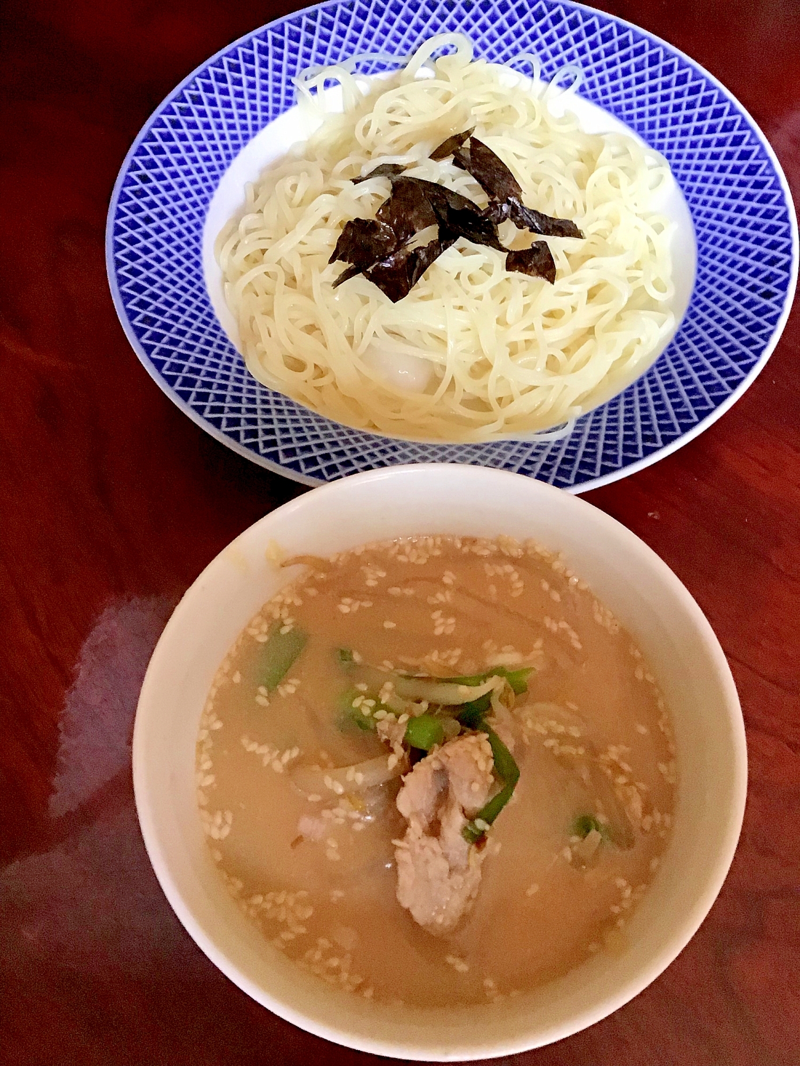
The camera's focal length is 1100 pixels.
teleop here, will the white ceramic bowl at pixel (632, 606) fit between the pads at 200 mm open? Yes or no?

yes

teleop here, will the bowl rim at pixel (456, 1048) fit between the pads at 60 mm open? Yes or no?

no

how long the dried seaweed garnish at pixel (449, 217) is? Use a full sentence.

Judging from the image, the dried seaweed garnish at pixel (449, 217) is about 93 mm long.

Is it the bowl rim at pixel (456, 1048) or the dried seaweed garnish at pixel (449, 217) that's closer to the camera? Use a full sentence.

Of the bowl rim at pixel (456, 1048) and the dried seaweed garnish at pixel (449, 217), the camera is closer to the bowl rim.

